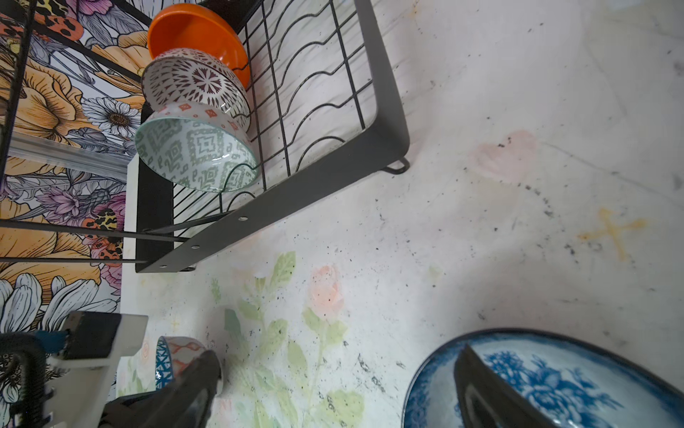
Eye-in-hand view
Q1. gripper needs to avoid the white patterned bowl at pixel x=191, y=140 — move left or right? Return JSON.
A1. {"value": "right"}

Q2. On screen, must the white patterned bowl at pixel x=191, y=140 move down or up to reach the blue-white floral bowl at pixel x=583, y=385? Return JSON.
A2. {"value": "down"}

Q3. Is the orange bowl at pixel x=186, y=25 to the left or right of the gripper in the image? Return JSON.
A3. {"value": "left"}

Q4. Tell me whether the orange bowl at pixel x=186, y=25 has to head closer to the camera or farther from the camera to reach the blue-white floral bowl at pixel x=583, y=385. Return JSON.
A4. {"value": "closer"}

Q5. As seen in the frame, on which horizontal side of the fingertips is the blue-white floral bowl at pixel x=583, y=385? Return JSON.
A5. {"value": "right"}

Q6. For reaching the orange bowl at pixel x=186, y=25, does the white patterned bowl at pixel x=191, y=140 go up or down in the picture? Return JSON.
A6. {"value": "up"}

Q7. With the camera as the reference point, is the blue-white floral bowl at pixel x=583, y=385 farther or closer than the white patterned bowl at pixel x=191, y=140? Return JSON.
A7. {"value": "closer"}

